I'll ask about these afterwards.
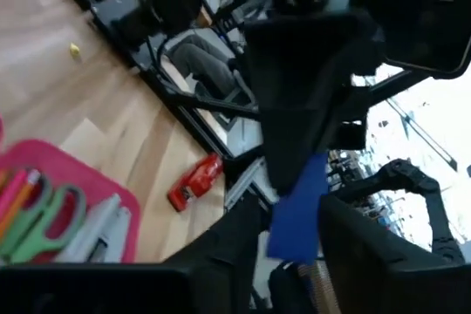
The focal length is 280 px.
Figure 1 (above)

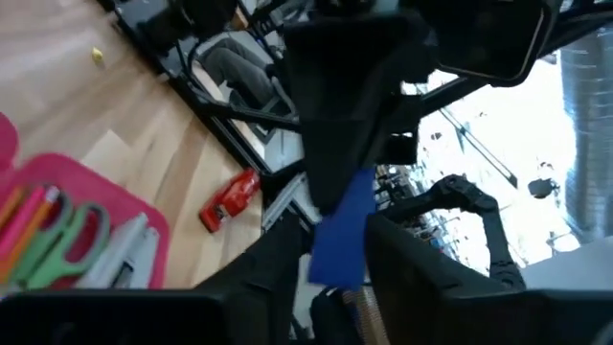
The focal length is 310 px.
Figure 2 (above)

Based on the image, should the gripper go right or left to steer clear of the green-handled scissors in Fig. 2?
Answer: right
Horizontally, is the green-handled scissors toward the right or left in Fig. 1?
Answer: left
